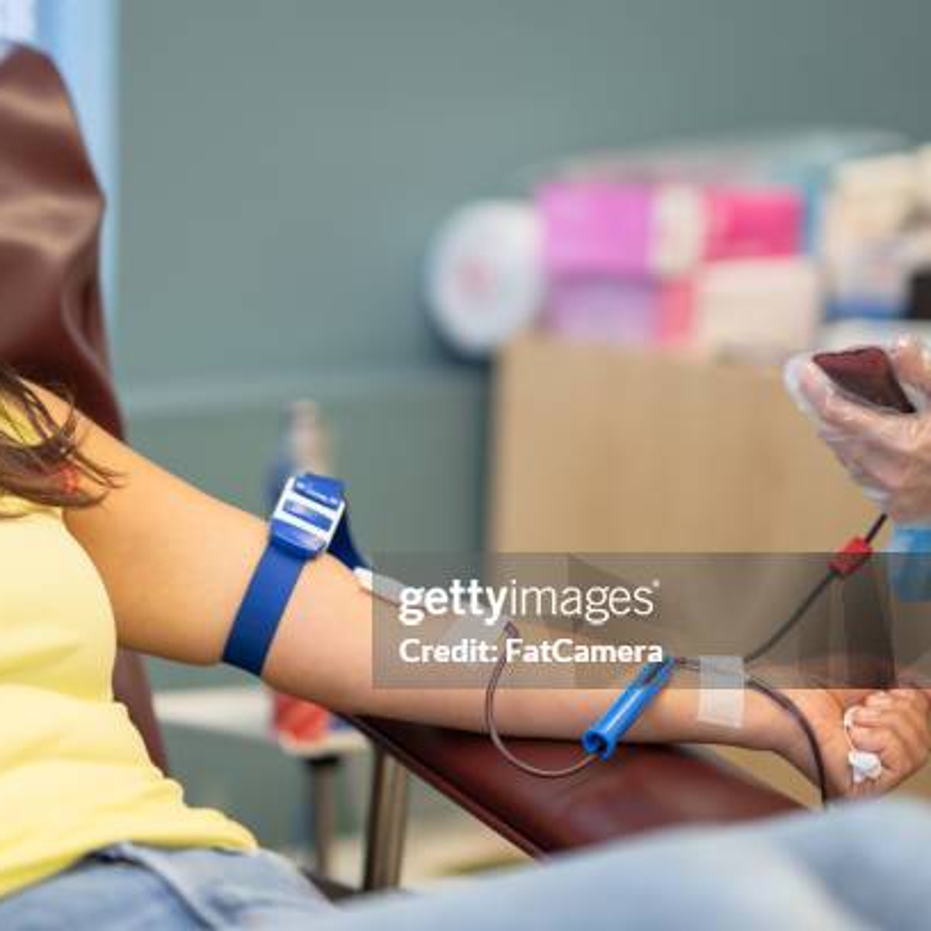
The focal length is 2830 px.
**I'd like to know the width of the pink box at [596, 229].**
0.11 meters

**Which sits in front relative to the camera, the chair armrest at [576, 795] or the wooden cabinet at [662, 466]?**
The chair armrest

